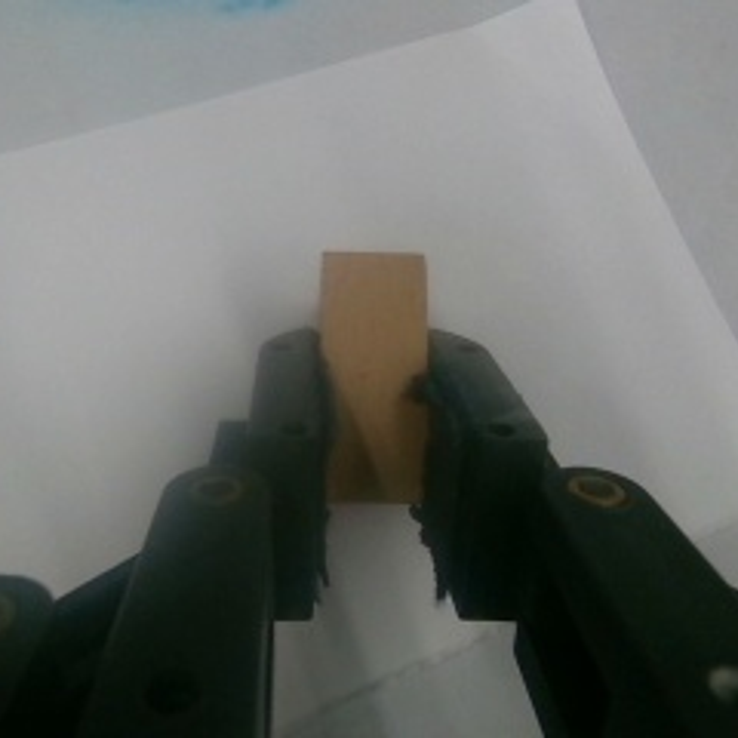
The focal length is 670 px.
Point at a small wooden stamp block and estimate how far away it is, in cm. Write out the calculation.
Position in the image: (373, 370)
Edge pixels: (375, 253), (375, 502)
Size in the image = 502 − 253 = 249 px
Real size ≈ 3.4 cm
Distance = focal length × real size ÷ size in the image = 670 × 3.4 ÷ 249 = 9.1 cm
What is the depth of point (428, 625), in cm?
10.7
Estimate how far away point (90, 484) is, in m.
0.108
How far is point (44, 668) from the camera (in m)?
0.057
